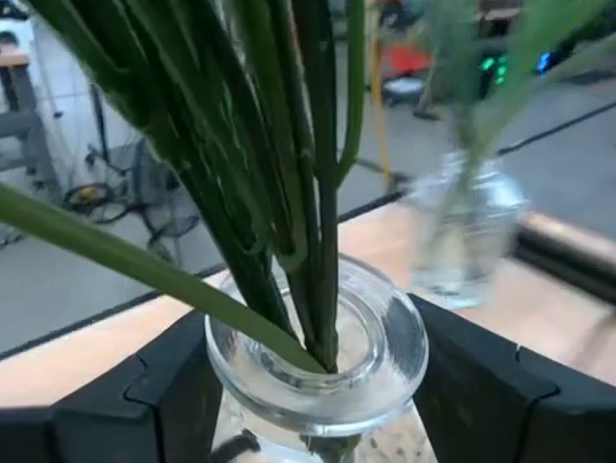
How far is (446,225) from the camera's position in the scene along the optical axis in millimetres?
298

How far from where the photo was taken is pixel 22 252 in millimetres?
1950

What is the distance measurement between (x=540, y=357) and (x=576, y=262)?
0.654 metres

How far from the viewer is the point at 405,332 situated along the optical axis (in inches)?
3.73

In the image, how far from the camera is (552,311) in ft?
1.833

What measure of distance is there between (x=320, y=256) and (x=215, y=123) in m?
0.031

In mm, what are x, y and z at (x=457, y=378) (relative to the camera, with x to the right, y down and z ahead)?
(26, 26, 78)

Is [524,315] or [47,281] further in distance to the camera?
[47,281]

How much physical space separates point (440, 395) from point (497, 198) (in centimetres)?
22.9

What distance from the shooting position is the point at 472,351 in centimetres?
7.5

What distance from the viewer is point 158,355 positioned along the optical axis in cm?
7.2

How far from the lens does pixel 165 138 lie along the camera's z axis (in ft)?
0.211

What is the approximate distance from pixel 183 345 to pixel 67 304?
187.5cm

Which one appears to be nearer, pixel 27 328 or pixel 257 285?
pixel 257 285

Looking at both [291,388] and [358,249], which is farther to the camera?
[358,249]

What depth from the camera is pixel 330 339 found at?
9.1cm

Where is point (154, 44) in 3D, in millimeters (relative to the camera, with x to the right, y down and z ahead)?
(-22, -26, 59)

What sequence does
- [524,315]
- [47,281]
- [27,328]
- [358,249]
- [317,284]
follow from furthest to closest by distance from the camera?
[47,281] → [27,328] → [524,315] → [358,249] → [317,284]

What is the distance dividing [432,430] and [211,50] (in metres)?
0.081

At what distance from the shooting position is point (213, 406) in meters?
0.087

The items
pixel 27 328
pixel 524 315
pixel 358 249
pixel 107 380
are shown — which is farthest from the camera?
pixel 27 328

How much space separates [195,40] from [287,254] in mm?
38

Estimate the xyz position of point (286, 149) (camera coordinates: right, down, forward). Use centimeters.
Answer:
(-0.4, -1.3, 7.0)
